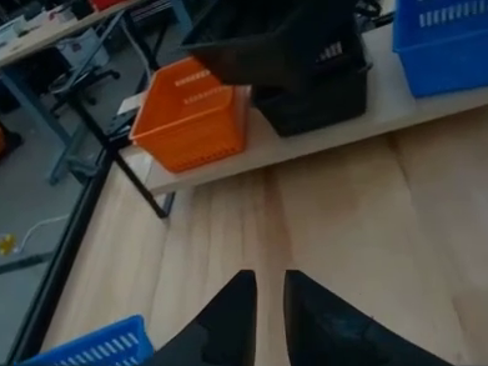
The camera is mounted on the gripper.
### If one sentence says the blue basket at (x=467, y=34) is not left of centre and another says the blue basket at (x=467, y=34) is not right of centre, which sentence is correct, the second or the first?
the first

### Which vertical edge of the frame is the closest one to the blue basket at (x=467, y=34), left or right?
right

